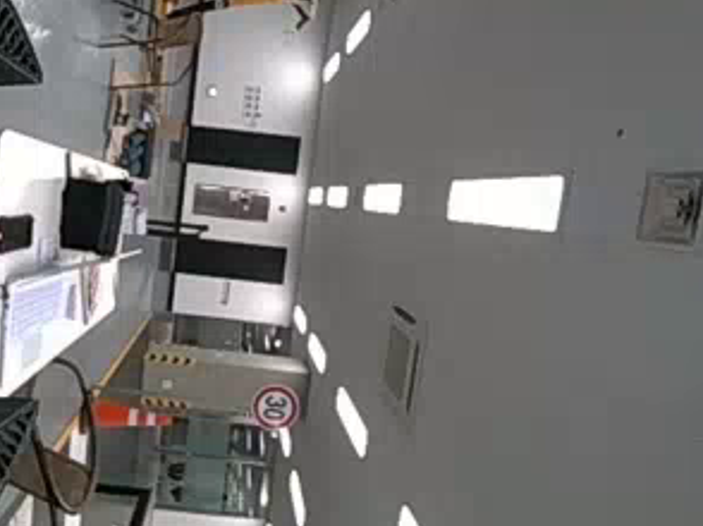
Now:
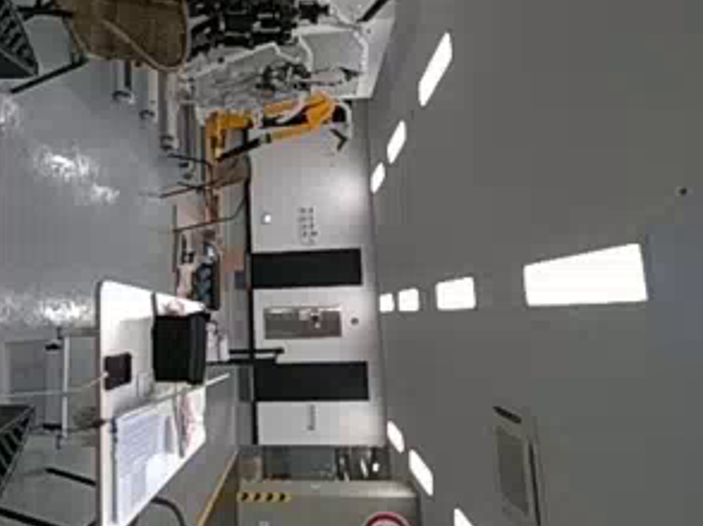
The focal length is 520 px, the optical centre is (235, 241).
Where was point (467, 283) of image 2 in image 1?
[396, 189]
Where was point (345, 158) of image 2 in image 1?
[303, 40]
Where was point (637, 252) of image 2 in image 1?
[560, 184]
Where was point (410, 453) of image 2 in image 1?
[310, 335]
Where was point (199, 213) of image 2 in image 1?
[139, 73]
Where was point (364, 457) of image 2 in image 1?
[269, 334]
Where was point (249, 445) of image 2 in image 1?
[163, 312]
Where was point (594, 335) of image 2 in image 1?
[499, 256]
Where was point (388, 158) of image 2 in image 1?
[346, 49]
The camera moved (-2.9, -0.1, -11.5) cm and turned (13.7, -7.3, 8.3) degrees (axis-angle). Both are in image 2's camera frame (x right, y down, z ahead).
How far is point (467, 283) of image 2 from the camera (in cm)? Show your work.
Match in image 1: (396, 189)
Lens distortion: small
Without the rotation = (396, 189) rotated by (-13.7, 7.3, -8.3) degrees = (471, 285)
Disparity in x = 471 - 467 = 4 px, too small to triangulate
Estimated depth ~ 470.2 cm
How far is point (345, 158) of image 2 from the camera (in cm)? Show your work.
Match in image 1: (303, 40)
Lens distortion: small
Without the rotation = (303, 40) rotated by (-13.7, 7.3, -8.3) degrees = (345, 158)
Disparity in x = 345 - 345 = 0 px, too small to triangulate
Estimated depth ~ 938.4 cm
